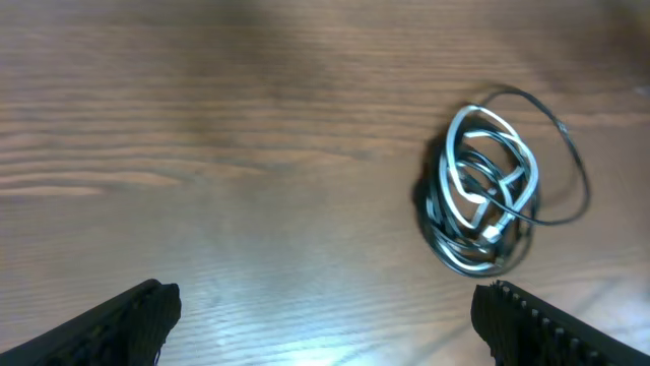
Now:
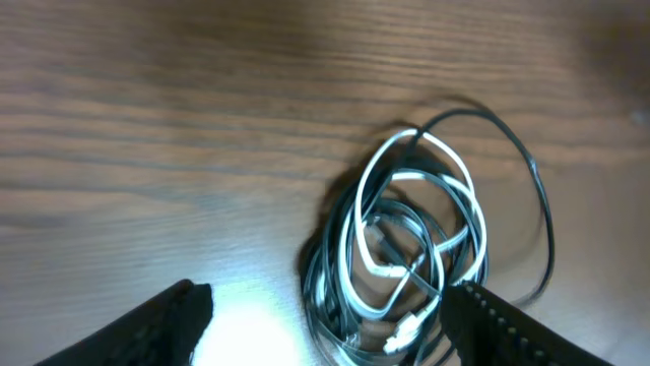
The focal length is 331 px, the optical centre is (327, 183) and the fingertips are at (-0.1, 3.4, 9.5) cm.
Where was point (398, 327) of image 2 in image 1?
[483, 234]
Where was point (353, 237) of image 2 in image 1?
[449, 175]
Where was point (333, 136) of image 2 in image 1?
[426, 114]
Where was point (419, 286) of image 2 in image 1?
[496, 207]
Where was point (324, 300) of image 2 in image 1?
[436, 215]
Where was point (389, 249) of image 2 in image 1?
[472, 184]
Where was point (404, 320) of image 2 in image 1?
[487, 229]
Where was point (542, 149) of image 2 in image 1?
[568, 117]
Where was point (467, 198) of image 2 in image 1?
[518, 146]
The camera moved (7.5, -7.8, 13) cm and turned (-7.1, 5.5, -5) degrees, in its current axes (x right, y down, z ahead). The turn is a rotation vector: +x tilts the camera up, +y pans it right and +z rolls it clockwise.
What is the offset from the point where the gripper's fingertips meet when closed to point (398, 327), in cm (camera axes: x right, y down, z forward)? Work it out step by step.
In image 1: (483, 234)
Lens distortion: small
Corrected for the turn = (483, 234) rotated by (7.1, -5.5, 5) degrees = (441, 203)
Shift in y = 203 - 327 = -124 px
Pixels from centre = 203 - 183 = 20 px
Depth = (focal length · move down - pixels from centre · move ahead) / shift = (331 · (-7.8) - 20 · 13) / (-124) = (-2581.8 - 260) / (-124) = -2841.8 / (-124) = 22.9 cm
Right of the camera = (x - centre x) · depth / focal length = (398 - 327) · 22.9 / 331 = 4.9 cm
Down from the camera = (y - centre y) · depth / focal length = (327 - 183) · 22.9 / 331 = 10.0 cm
From the fingertips = (right, down, depth) - fingertips = (4.9, 10.0, 22.9) - (-0.1, 3.4, 9.5) = (5.0, 6.6, 13.4) cm
Between the fingers? no
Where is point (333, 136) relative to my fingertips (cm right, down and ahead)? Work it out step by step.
In image 1: (426, 114)
Lens distortion: small
Corrected for the turn = (426, 114) rotated by (7.1, -5.5, 5) degrees = (402, 80)
Shift in x = 402 - 333 = 69 px
Pixels from centre = 402 - 327 = 75 px
Depth = (focal length · move right - pixels from centre · move ahead) / shift = (331 · 7.5 - 75 · 13) / 69 = (2482.5 - 975) / 69 = 1507.5 / 69 = 21.8 cm
Right of the camera = (x - centre x) · depth / focal length = (333 - 327) · 21.8 / 331 = 0.4 cm
Down from the camera = (y - centre y) · depth / focal length = (136 - 183) · 21.8 / 331 = -3.1 cm
From the fingertips = (right, down, depth) - fingertips = (0.4, -3.1, 21.8) - (-0.1, 3.4, 9.5) = (0.5, -6.5, 12.3) cm
Between the fingers? no
